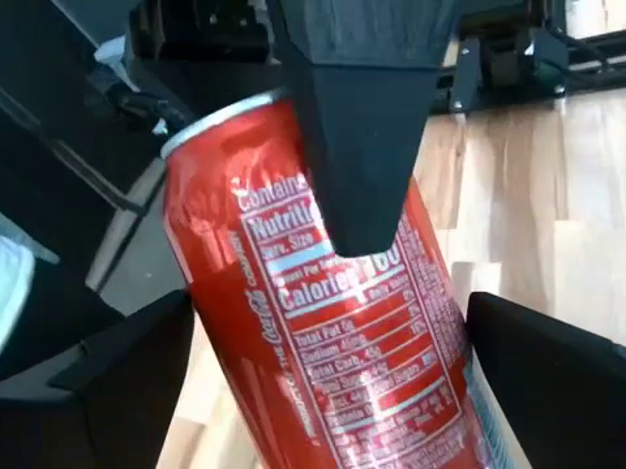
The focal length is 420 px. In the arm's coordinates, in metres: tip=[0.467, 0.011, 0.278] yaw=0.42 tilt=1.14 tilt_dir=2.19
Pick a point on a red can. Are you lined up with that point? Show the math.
Red can: pixel (335, 330)
Spot straight below the gripper: (342, 306)
Error right in the picture ≈ 0.003 m
Error up in the picture ≈ -0.015 m
Picture right, in the arm's axes = (cos(yaw), sin(yaw)) = (cos(0.42), sin(0.42)) = (0.913, 0.408)
Picture up, in the arm's axes = (-sin(yaw), cos(yaw)) = (-0.408, 0.913)
Move = error right × picture right + error up × picture up = 0.003 × (0.913, 0.408) + (-0.015) × (-0.408, 0.913) = (0.009, -0.012) m
New position = tip + move = (0.467, 0.011) + (0.009, -0.012) = (0.476, -0.001) m
Length of the move = √(0.009² + (-0.012)²) = 0.015 m
Lined up (within 0.02 m)? 0.015 < 0.02, so yes
